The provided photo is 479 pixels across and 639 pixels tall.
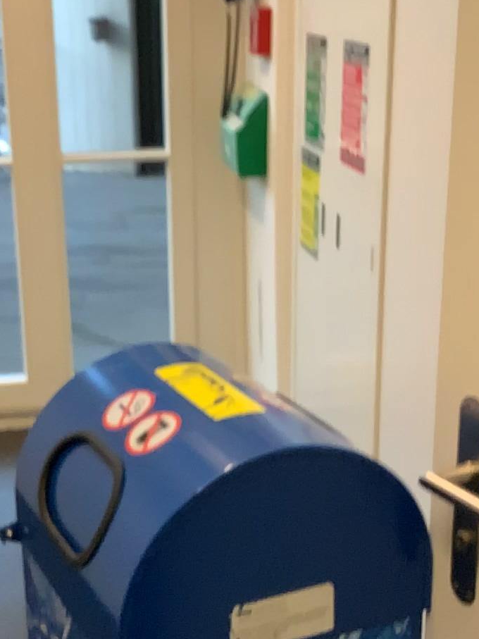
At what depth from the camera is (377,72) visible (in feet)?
8.20

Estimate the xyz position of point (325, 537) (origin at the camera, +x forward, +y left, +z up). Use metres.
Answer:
(1.20, -0.09, -0.23)

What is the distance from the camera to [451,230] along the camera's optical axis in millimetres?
1139

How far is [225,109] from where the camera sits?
378 centimetres

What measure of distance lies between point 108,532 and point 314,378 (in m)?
2.10

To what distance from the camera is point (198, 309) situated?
3996mm

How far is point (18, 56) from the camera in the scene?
3.59m

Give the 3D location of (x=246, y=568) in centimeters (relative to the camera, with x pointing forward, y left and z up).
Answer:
(117, -1, -26)

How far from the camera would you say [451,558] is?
1229 millimetres

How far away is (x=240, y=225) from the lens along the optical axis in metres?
3.82

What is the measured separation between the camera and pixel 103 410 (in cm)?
133

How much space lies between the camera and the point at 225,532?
1.14 metres

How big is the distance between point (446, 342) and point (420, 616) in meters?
0.34

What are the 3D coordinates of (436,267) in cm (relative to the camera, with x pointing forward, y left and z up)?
(229, -39, 10)
